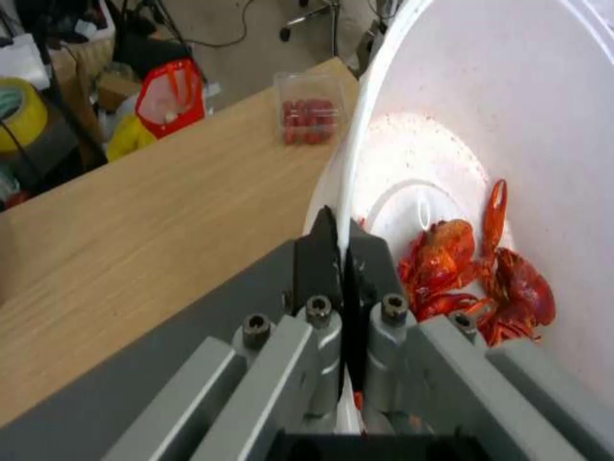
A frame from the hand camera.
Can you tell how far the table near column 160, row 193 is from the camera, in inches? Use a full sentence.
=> The z-distance from the camera to the table near column 160, row 193 is 20.4 in.
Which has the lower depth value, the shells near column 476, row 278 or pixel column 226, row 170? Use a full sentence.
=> Measured from the camera, the closer of the shells near column 476, row 278 and pixel column 226, row 170 is the shells near column 476, row 278.
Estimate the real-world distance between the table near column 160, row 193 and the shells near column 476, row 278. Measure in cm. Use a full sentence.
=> distance from the table near column 160, row 193 to the shells near column 476, row 278 is roughly 47.3 cm
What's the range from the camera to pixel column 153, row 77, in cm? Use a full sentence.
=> Relative to the camera, pixel column 153, row 77 sits at a depth of 130.9 cm.
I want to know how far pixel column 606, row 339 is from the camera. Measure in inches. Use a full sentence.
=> Seen from the camera, pixel column 606, row 339 lies at a depth of 8.1 in.
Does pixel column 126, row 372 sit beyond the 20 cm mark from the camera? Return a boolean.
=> True
